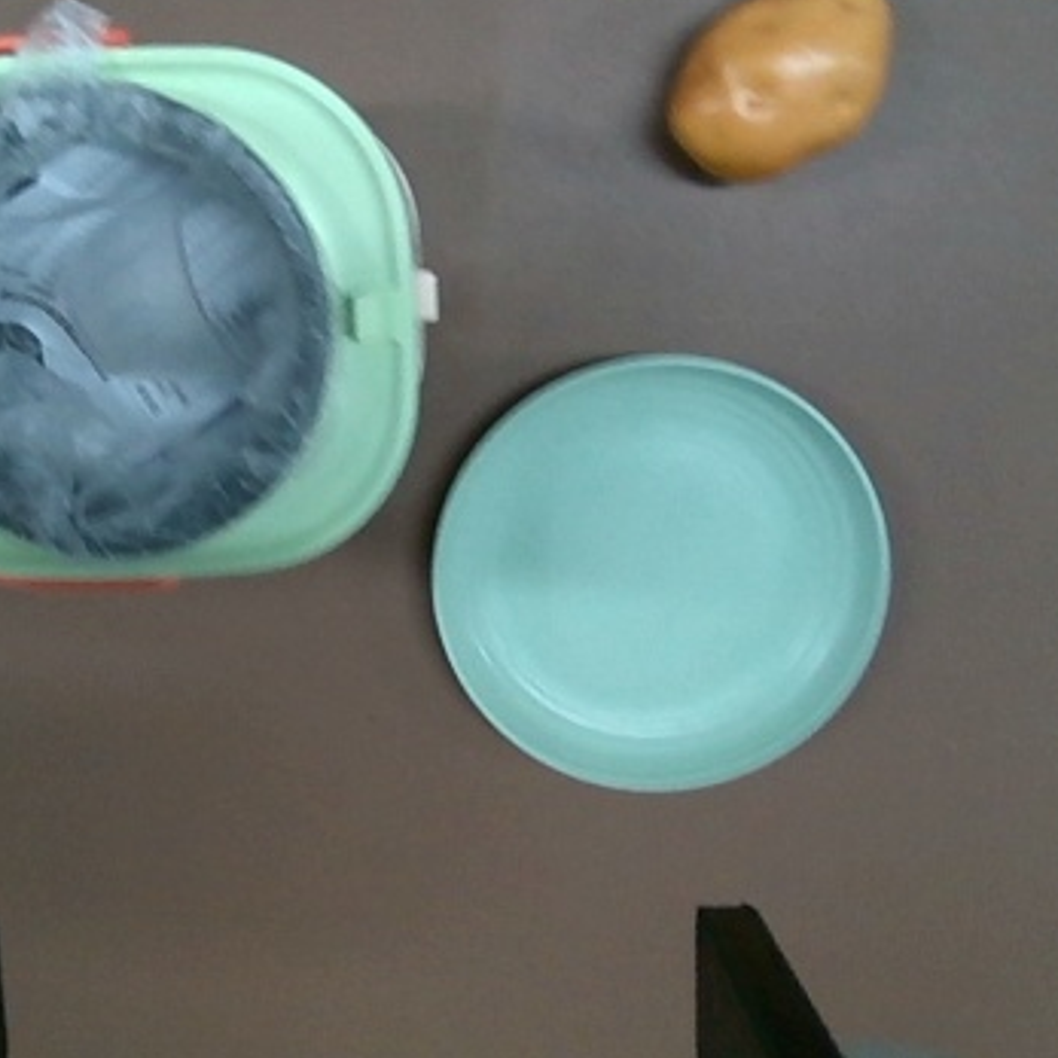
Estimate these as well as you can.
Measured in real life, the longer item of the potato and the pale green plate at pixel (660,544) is the pale green plate.
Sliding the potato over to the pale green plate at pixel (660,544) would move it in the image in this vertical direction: down.
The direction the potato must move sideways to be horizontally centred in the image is left.
